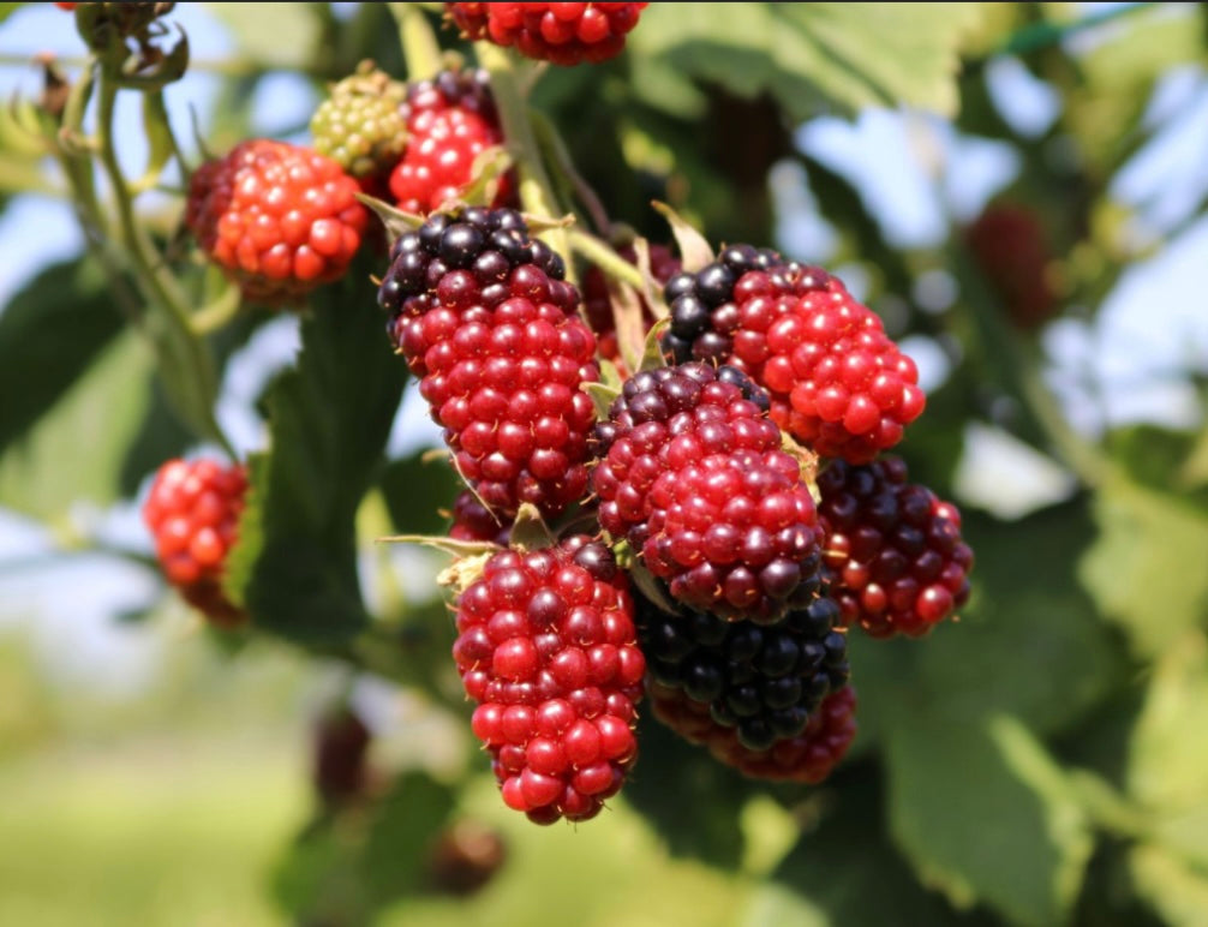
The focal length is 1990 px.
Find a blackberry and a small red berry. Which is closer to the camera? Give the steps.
Blackberry: pixel (552, 676), depth ≈ 17.8 cm
Small red berry: pixel (197, 531), depth ≈ 25.7 cm
Depths: 17.8 < 25.7
Closer to the camera: blackberry
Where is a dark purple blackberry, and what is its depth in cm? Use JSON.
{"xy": [749, 667], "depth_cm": 18.4}
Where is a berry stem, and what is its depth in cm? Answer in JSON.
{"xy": [162, 295], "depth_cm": 24.4}
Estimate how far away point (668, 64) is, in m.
0.27
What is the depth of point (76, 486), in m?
0.32
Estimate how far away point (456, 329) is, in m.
0.18
